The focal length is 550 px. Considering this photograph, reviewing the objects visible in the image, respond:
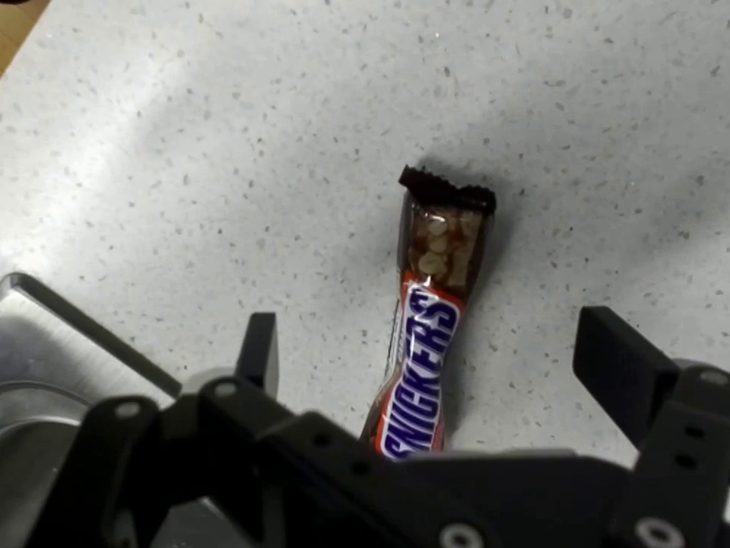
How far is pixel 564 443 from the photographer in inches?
9.79

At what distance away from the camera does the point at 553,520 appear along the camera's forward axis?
82 millimetres

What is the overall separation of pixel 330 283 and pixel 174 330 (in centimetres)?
7.0

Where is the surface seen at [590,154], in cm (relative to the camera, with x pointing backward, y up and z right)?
(-20.3, 4.2, 7.9)

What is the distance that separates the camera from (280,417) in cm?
10.1

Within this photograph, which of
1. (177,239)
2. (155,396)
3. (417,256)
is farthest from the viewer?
(155,396)

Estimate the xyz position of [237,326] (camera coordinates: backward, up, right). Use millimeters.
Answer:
(-228, -22, -53)

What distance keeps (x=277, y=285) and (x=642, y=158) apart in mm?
142

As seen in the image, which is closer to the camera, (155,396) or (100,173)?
(100,173)

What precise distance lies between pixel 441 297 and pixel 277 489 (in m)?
0.112

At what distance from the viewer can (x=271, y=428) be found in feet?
0.316

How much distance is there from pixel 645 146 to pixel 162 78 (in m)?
0.172

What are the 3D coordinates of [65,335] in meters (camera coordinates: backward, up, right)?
(-0.226, -0.026, -0.126)

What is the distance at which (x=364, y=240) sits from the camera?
0.215 m

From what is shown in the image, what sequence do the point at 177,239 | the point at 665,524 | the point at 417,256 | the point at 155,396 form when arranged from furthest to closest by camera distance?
the point at 155,396 → the point at 177,239 → the point at 417,256 → the point at 665,524

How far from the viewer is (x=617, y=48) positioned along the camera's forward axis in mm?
190

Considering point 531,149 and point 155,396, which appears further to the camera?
point 155,396

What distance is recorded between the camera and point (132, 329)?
229mm

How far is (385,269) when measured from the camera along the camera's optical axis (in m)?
0.219

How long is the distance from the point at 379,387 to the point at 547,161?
112mm

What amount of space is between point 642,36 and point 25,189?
0.748ft

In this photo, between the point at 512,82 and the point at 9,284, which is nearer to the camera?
the point at 512,82

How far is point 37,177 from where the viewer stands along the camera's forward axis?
205mm
